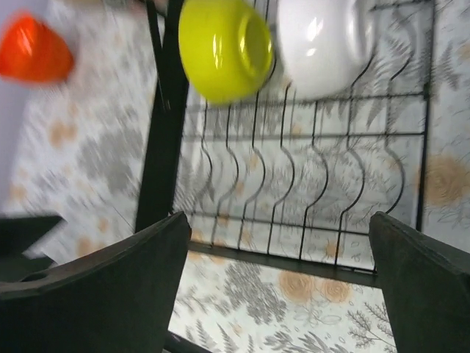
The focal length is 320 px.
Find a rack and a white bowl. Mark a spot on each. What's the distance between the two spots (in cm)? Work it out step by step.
Rack: at (277, 167), depth ≈ 35.8 cm
White bowl: at (325, 27), depth ≈ 23.6 cm
Offset in the image plane ≈ 10.6 cm
Depth offset = 35.8 − 23.6 = 12.2 cm
Total distance = √(offset in the image plane² + depth offset²) = √(10.6² + 12.2²) = 16.2 cm
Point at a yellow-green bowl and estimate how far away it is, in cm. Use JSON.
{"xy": [225, 43], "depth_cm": 28.1}
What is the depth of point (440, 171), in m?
0.286
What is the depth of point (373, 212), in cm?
30.7
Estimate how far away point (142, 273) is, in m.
0.100
